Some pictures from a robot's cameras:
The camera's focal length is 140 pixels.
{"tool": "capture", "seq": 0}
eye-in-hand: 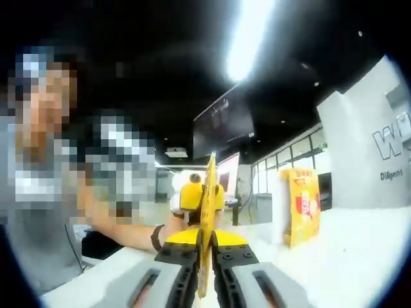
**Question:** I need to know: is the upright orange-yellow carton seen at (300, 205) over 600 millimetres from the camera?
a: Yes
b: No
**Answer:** b

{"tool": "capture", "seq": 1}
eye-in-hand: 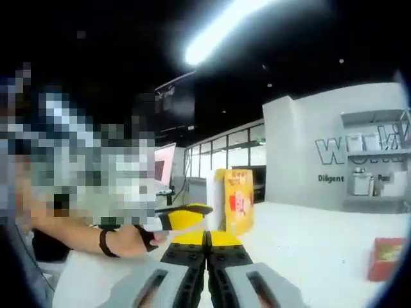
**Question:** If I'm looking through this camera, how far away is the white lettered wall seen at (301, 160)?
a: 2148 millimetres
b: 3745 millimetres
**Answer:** a

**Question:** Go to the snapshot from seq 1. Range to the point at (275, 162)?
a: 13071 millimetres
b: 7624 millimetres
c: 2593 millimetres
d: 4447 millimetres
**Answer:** c

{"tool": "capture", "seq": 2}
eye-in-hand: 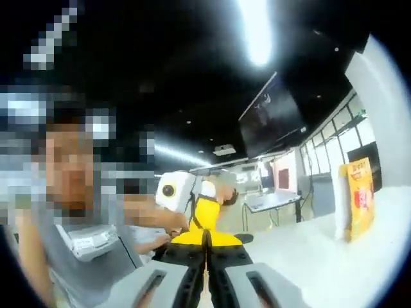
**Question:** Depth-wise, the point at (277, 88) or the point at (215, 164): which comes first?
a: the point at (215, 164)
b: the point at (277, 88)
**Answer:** b

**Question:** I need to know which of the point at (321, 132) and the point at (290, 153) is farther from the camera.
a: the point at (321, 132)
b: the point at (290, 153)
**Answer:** a

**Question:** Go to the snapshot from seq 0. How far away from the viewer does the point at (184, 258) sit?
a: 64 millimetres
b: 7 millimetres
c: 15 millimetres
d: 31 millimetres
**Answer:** a

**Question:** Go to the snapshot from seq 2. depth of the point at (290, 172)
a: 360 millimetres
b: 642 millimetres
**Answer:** b

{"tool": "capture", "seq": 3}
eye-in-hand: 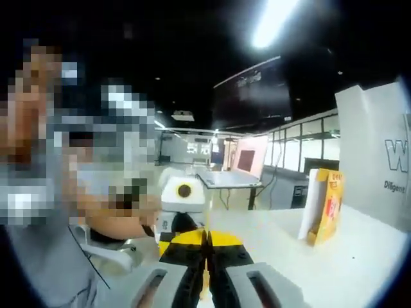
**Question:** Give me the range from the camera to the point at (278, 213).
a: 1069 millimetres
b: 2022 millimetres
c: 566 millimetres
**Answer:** c

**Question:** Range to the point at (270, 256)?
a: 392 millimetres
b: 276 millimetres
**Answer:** b

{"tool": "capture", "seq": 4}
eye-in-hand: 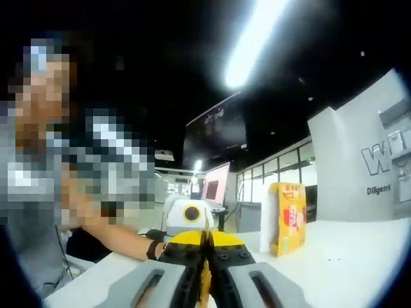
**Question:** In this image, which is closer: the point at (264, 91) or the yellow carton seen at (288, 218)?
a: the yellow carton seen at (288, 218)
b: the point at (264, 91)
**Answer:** a

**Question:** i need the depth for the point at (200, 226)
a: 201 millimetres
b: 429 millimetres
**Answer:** a

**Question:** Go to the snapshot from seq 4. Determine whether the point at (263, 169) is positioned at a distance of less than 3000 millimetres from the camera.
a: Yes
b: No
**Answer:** b

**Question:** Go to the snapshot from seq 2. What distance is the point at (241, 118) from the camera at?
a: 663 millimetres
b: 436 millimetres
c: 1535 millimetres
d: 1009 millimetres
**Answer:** d

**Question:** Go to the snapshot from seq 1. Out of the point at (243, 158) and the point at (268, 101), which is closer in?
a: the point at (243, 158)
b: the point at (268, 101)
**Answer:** b

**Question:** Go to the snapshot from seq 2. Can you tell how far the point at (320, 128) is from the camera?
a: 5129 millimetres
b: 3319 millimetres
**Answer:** b

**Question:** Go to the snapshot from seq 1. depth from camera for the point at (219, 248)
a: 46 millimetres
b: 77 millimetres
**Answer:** b

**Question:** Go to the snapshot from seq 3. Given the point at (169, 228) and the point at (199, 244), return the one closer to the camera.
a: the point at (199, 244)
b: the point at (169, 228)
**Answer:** a

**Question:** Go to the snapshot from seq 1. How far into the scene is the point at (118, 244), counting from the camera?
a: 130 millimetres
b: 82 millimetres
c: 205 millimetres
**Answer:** c

